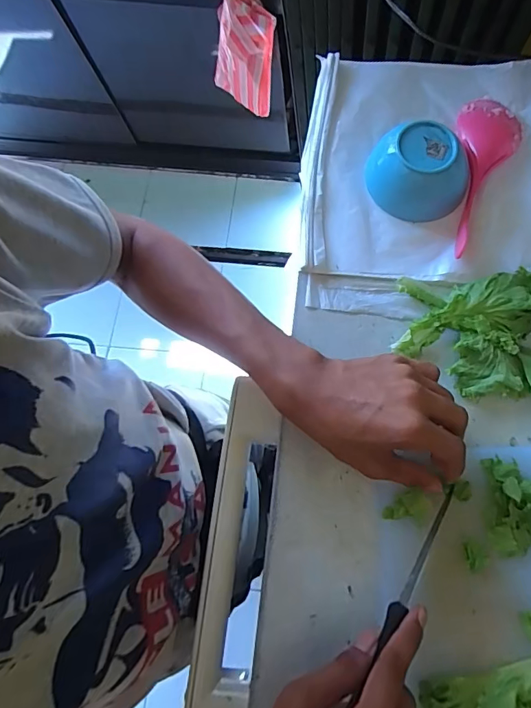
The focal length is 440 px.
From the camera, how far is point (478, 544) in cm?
33.9

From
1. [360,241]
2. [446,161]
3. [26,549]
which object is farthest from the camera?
[360,241]

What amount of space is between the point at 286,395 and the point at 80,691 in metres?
0.182

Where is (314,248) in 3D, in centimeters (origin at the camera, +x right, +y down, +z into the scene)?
(4.9, -10.0, 39.7)

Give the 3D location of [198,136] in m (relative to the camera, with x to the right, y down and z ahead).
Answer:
(-0.260, -0.900, 1.745)

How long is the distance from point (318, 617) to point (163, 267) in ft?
0.965

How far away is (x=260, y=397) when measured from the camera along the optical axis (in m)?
0.409

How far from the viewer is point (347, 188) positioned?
408 mm

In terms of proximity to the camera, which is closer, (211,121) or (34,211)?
(34,211)

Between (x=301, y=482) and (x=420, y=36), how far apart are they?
0.558 metres

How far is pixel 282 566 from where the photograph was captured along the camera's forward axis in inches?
14.69

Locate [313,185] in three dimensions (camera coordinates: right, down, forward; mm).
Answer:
(49, -168, 409)

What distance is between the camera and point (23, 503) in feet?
0.754

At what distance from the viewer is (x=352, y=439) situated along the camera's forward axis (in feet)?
1.035

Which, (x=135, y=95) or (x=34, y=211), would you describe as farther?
(x=135, y=95)

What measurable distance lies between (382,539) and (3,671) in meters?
0.236

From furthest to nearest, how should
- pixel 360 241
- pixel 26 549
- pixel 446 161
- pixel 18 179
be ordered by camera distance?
1. pixel 360 241
2. pixel 446 161
3. pixel 18 179
4. pixel 26 549

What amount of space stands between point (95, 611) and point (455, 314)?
0.309 metres

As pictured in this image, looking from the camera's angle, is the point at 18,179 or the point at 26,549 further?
the point at 18,179

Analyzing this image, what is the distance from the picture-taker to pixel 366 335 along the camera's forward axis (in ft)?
1.284

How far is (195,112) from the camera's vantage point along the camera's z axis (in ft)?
5.374

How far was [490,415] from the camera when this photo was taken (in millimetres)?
363

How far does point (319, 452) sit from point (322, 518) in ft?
0.158
